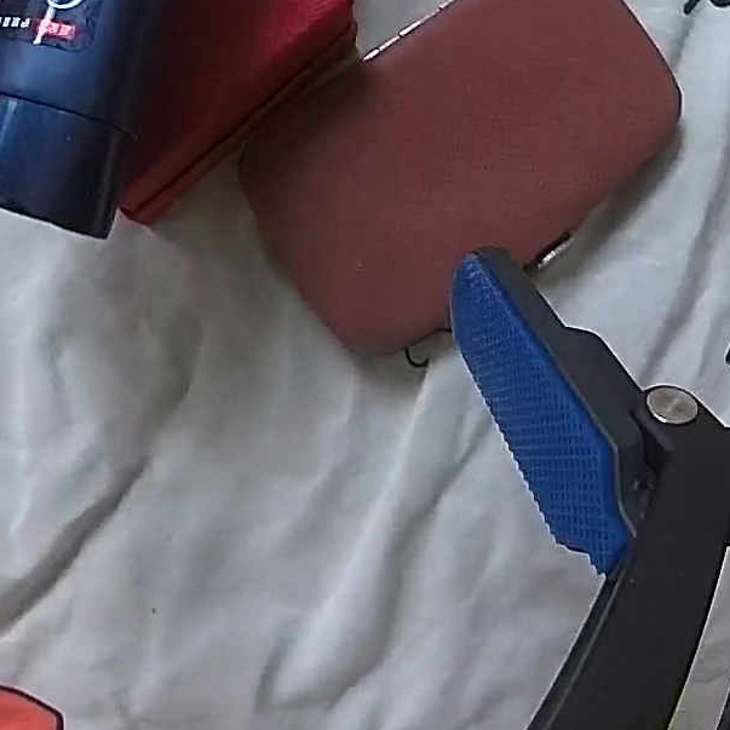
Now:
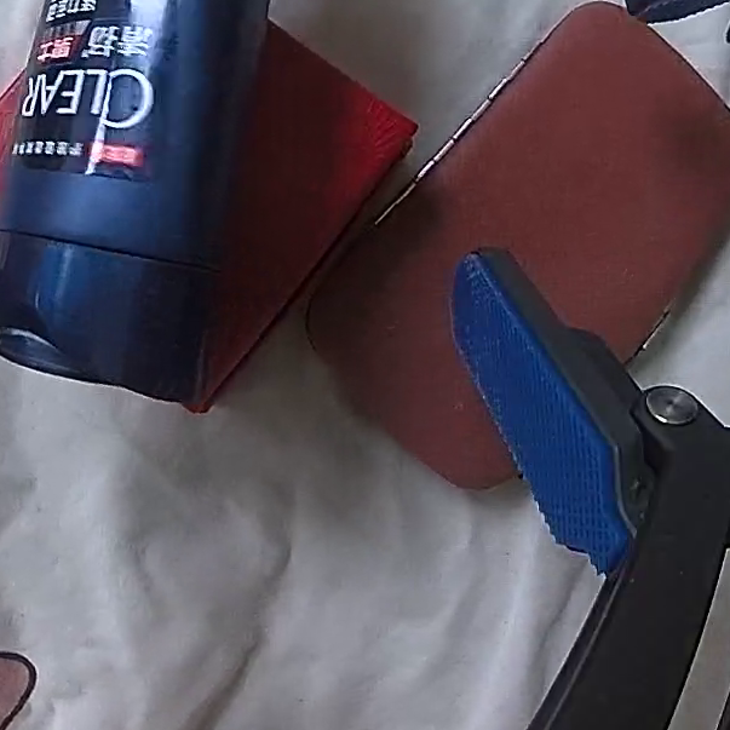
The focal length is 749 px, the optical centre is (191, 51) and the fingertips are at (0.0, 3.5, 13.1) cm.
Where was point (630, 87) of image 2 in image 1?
[572, 23]
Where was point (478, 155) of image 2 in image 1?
[418, 52]
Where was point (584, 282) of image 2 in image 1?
[499, 189]
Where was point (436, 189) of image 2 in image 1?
[371, 74]
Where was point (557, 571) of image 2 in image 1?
[430, 460]
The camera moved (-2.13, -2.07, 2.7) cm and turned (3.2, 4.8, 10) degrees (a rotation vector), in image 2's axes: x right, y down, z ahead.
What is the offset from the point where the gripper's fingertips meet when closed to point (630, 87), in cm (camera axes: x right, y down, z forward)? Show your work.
Same point in image 1: (572, 23)
Lens distortion: too large to triangulate
Depth by eye ≈ 14.6 cm
Right of the camera ≈ 9.8 cm
Down from the camera ≈ 0.8 cm
Offset = (right, down, depth) - fingertips = (9.8, 0.8, 14.6) - (0.0, 3.5, 13.1) = (9.8, -2.7, 1.5) cm
Would the fingertips close on that exact spot? no
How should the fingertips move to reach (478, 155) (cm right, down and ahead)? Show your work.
Same point in image 1: (418, 52)
Lens distortion: too large to triangulate
Depth by eye ≈ 14.7 cm
Right of the camera ≈ 6.0 cm
Down from the camera ≈ 2.2 cm
Offset = (right, down, depth) - fingertips = (6.0, 2.2, 14.7) - (0.0, 3.5, 13.1) = (6.0, -1.3, 1.6) cm
Would the fingertips close on that exact spot? no
